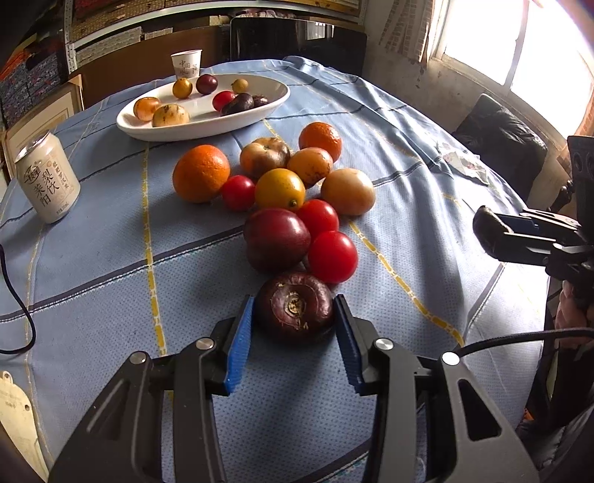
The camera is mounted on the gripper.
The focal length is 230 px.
In reality, the dark fruit @ [293, 304] is 1.6 in wide.
Out of the plate @ [205, 123] and the paper cup, closest to the camera is the plate.
The camera is separated from the dark fruit @ [293, 304] by 4.4 in.
The real-world distance between the dark fruit @ [293, 304] and the plate @ [205, 123] is approximately 7.5 in.
